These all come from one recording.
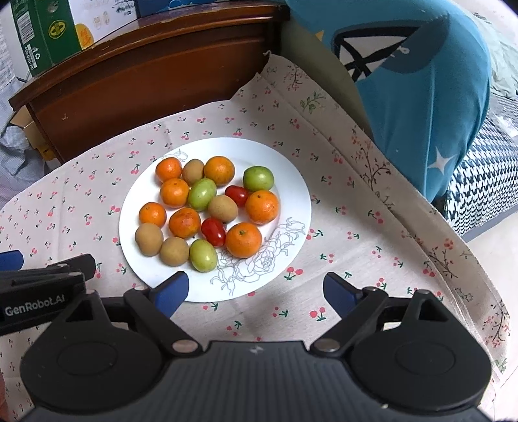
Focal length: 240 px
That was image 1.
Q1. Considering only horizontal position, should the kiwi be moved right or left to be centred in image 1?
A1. Right.

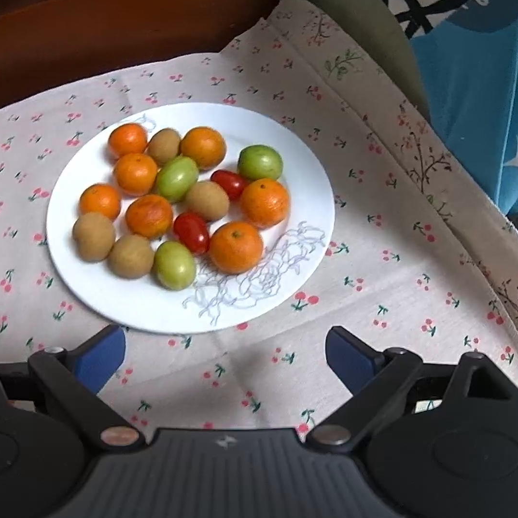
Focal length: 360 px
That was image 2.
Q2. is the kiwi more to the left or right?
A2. Left.

